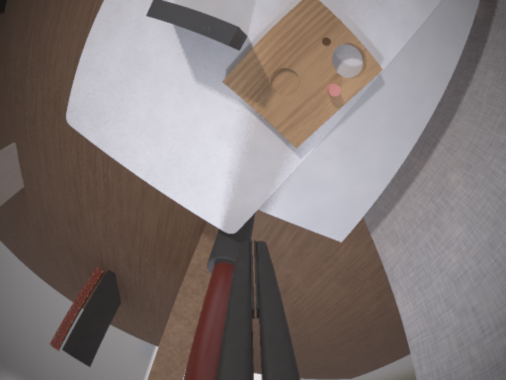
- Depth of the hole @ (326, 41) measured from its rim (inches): 0.3 inches
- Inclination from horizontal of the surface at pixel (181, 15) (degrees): 0 degrees
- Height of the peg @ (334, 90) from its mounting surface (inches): 0.5 inches
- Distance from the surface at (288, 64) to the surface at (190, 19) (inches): 5.4 inches
